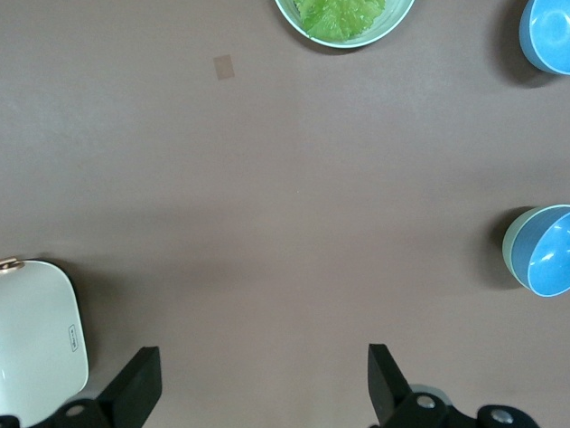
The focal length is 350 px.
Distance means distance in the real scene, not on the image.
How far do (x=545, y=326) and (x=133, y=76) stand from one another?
29.77 inches

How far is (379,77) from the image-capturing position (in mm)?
492

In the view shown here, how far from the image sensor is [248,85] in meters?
0.490

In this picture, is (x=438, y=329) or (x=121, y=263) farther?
(x=438, y=329)

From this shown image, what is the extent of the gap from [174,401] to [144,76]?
522mm

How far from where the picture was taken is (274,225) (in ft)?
1.746

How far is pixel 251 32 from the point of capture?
1.562ft

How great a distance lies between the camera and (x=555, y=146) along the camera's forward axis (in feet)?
1.696

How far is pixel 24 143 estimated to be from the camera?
0.498 m

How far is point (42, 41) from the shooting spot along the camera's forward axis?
47.3 cm

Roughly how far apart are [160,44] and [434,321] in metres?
0.589

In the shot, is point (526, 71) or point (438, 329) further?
point (438, 329)

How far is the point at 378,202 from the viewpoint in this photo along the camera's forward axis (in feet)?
1.732

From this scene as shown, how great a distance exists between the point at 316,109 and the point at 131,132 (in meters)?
0.265

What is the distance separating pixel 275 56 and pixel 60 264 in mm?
446

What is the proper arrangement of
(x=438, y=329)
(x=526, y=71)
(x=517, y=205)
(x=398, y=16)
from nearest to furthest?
(x=398, y=16)
(x=526, y=71)
(x=517, y=205)
(x=438, y=329)

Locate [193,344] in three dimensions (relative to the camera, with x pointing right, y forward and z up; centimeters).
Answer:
(-15.0, 57.1, -21.4)

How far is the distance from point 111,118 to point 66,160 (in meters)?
0.091

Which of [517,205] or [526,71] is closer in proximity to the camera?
[526,71]

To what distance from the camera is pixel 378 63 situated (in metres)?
0.488

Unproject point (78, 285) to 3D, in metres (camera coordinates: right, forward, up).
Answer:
(-0.323, 0.545, -0.112)

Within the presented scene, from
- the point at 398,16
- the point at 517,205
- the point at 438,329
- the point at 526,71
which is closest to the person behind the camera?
the point at 398,16

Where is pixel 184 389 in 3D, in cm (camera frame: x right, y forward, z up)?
(-17.0, 58.9, -29.8)
